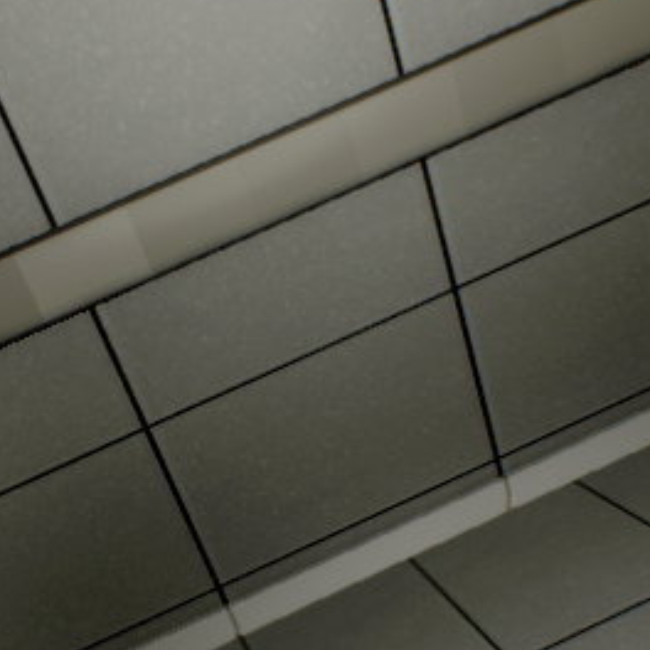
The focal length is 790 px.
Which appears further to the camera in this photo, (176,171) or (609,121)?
(609,121)

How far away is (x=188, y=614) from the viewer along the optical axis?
194 cm

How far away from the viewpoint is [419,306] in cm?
200

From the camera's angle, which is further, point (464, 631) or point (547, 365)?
point (547, 365)

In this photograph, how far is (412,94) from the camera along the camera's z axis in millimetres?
1826

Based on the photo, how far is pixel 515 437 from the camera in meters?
2.19

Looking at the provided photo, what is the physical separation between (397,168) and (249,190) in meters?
0.33

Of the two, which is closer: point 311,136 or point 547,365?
point 311,136

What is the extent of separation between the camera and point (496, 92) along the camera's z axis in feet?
6.22

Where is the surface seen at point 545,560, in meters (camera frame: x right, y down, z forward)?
(0.53, 0.59, 1.98)

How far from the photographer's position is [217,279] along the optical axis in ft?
5.90

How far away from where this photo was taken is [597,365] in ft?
7.30

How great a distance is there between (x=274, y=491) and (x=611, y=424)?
952 mm

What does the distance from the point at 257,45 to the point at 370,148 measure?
0.32 metres

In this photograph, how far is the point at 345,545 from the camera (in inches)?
81.5

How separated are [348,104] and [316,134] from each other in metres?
0.09

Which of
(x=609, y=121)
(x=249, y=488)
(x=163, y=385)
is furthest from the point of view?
(x=609, y=121)

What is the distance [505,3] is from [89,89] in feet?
3.00

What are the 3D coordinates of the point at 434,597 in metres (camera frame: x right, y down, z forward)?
(0.27, 0.68, 1.95)

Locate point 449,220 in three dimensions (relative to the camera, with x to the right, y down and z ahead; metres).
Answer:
(0.27, -0.22, 1.98)

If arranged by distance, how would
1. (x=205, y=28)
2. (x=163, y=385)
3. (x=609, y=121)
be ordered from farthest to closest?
(x=609, y=121)
(x=163, y=385)
(x=205, y=28)

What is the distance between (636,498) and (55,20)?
68.8 inches

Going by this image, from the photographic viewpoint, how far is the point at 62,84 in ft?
5.26
